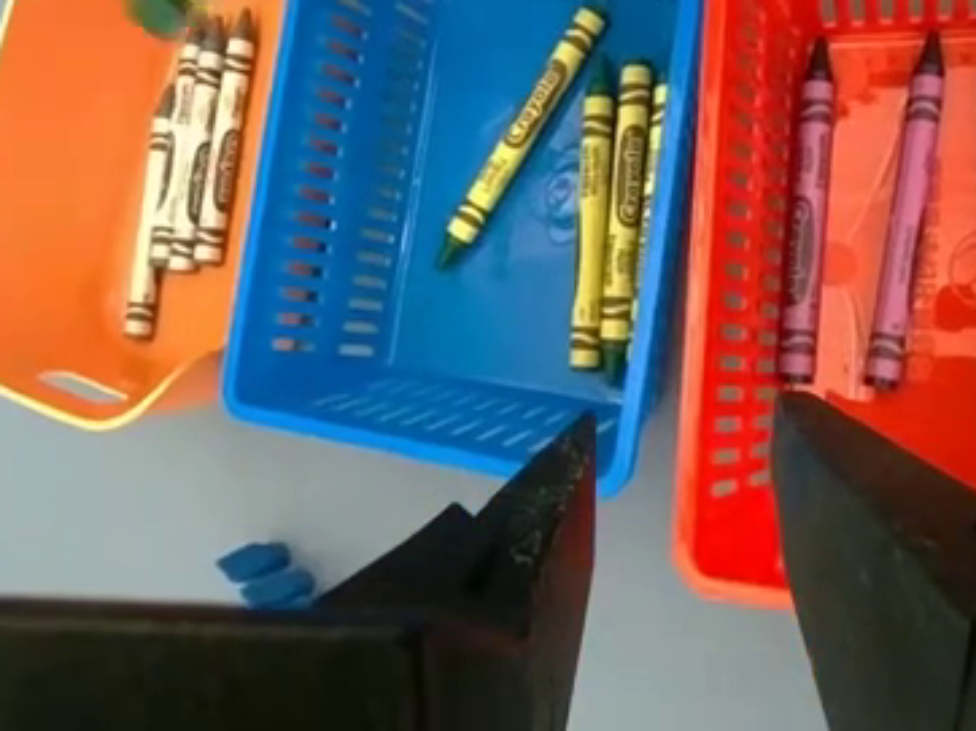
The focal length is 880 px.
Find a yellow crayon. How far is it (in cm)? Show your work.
Location: (583, 31)
Edge pixels: (442, 265), (597, 8)
Size in pixels = √((597 − 442)² + (265 − 8)²) = 300 px
True size ≈ 8.8 cm
Depth = focal length × true size / size in pixels = 880 × 8.8 / 300 = 25.8 cm
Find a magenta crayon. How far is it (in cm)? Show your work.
Location: (918, 144)
Edge pixels: (881, 390), (937, 33)
Size in pixels = √((937 − 881)² + (390 − 33)²) = 361 px
True size ≈ 9.1 cm
Depth = focal length × true size / size in pixels = 880 × 9.1 / 361 = 22.2 cm
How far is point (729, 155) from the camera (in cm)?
19.3
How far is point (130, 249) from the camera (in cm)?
31.0
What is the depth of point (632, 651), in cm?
23.8
